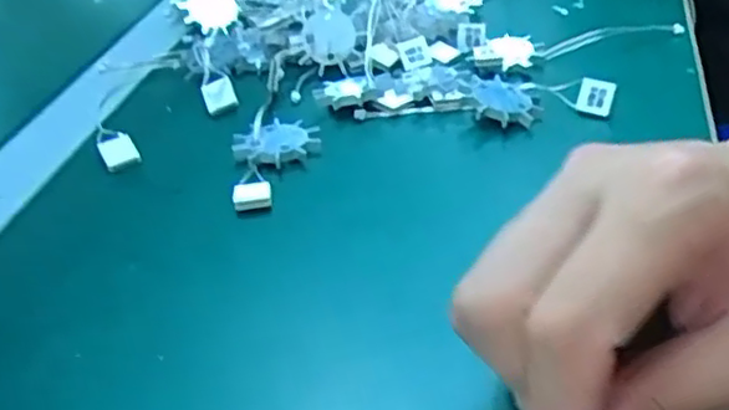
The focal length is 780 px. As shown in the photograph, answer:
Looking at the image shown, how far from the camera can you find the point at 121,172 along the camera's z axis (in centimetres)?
36.0

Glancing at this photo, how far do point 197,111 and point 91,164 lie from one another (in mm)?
62

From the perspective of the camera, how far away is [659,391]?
7.84 inches

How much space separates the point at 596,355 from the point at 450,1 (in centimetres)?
33.1

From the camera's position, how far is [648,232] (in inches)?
7.18

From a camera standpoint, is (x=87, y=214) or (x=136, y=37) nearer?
(x=87, y=214)

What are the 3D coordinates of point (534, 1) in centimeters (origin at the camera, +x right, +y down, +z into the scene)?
(10.4, -12.5, 47.9)

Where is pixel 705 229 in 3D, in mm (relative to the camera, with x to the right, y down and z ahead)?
(81, 6, 185)

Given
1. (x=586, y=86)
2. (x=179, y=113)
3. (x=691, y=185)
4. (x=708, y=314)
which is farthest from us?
(x=179, y=113)

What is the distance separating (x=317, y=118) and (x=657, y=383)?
22.7cm

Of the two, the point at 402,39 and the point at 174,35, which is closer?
the point at 402,39

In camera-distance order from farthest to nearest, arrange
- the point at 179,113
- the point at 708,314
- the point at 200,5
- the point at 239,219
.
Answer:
1. the point at 200,5
2. the point at 179,113
3. the point at 239,219
4. the point at 708,314

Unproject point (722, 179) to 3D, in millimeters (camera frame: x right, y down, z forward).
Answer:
(86, -6, 188)

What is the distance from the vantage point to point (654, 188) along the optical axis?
0.618ft

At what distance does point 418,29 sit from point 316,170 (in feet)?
0.391

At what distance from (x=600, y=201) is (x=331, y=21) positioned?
25.6 centimetres

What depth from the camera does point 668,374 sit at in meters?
0.200

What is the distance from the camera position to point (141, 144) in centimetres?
37.2

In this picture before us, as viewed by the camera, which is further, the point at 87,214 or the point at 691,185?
the point at 87,214

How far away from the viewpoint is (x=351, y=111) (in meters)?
0.381

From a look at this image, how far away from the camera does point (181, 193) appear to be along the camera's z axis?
0.344 m

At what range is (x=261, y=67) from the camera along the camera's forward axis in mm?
429

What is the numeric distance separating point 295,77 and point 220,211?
0.402 ft
